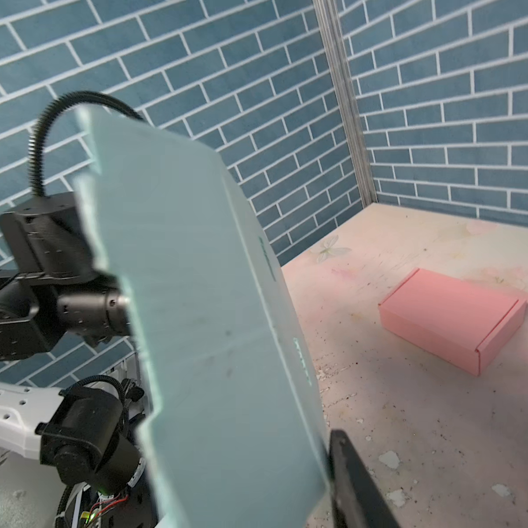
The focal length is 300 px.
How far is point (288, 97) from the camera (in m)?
0.71
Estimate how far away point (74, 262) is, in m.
0.25
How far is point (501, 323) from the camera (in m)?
0.37
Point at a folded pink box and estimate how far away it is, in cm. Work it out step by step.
Position in the image: (449, 315)
Edges: (430, 352), (466, 282)
Size in the image = √((466 − 430)² + (352 − 282)²) = 79 px
True size ≈ 11.3 cm
Depth = focal length × true size ÷ size in the image = 300 × 11.3 ÷ 79 = 42.9 cm
